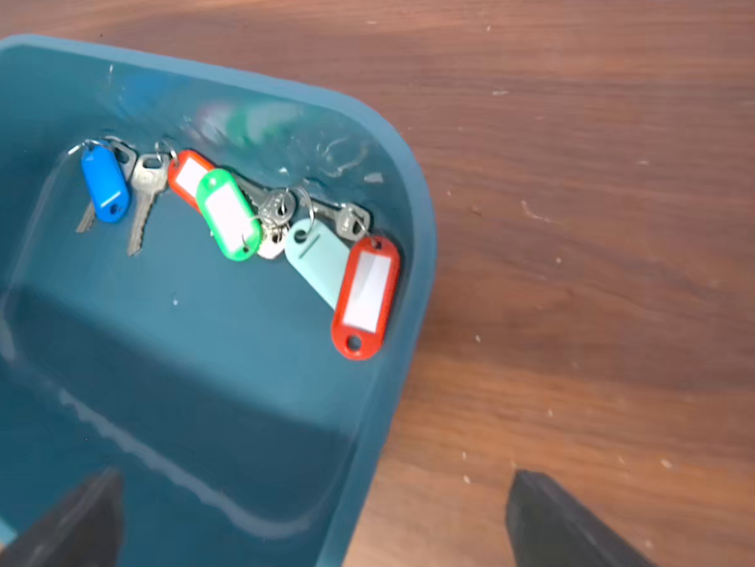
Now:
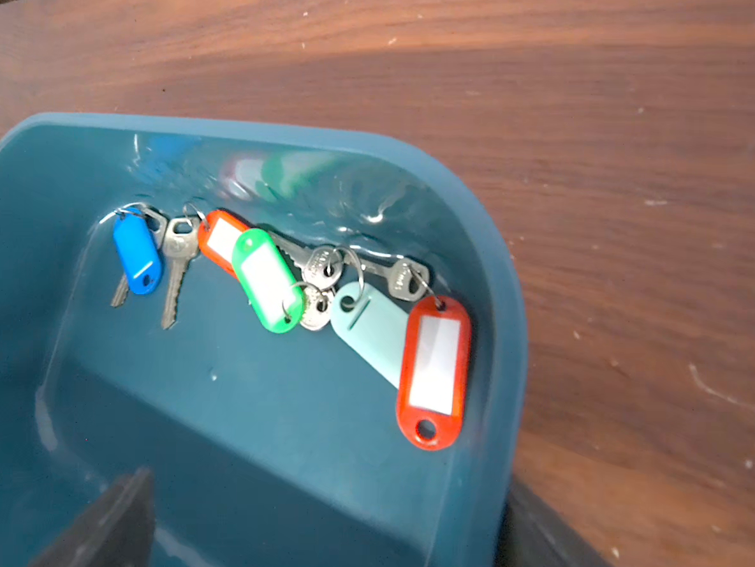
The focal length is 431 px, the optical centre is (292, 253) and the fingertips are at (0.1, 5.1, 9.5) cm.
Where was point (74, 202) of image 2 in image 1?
[44, 130]
